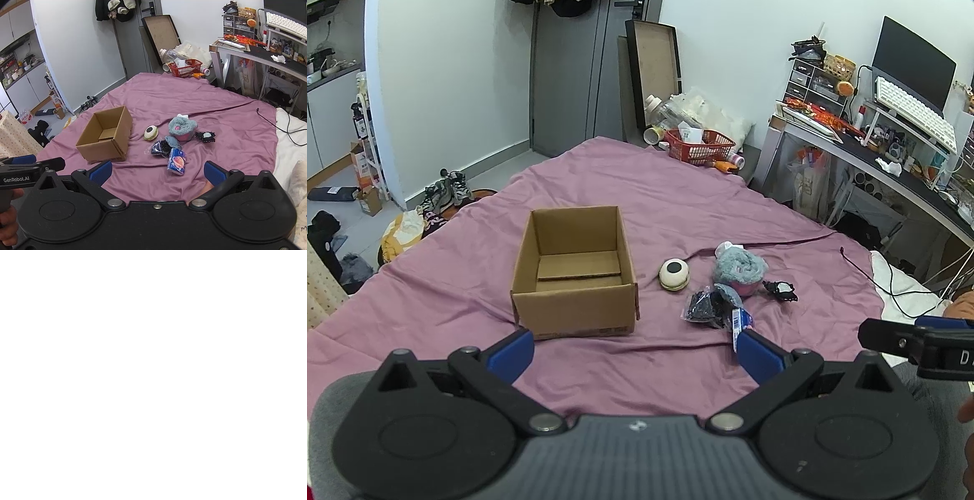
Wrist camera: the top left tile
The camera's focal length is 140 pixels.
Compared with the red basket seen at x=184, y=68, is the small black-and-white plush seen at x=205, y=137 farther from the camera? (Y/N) N
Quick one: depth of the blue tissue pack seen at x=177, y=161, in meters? 0.392 m
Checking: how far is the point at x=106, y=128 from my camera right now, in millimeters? 597 mm
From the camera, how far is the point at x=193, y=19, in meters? 0.907 m
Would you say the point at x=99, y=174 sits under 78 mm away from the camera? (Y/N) N
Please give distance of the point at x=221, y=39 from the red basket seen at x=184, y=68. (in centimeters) 29.2 cm
